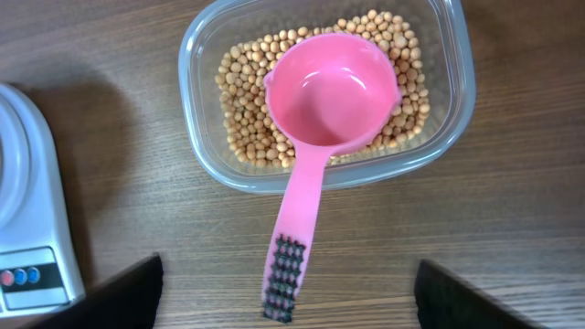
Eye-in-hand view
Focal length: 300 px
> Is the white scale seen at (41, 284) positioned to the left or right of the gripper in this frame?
Left, that's it.
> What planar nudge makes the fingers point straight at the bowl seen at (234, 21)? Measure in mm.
Translate 34 mm to the left and 76 mm up.
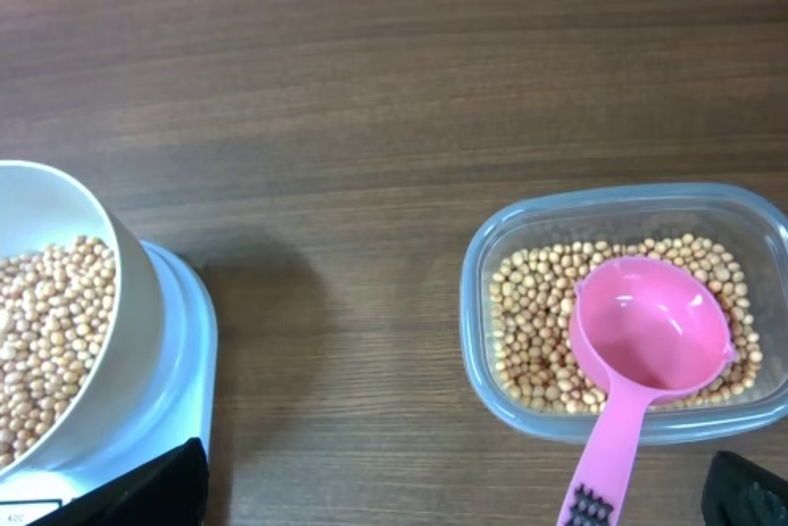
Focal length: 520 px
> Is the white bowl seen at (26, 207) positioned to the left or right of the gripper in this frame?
Left, that's it.
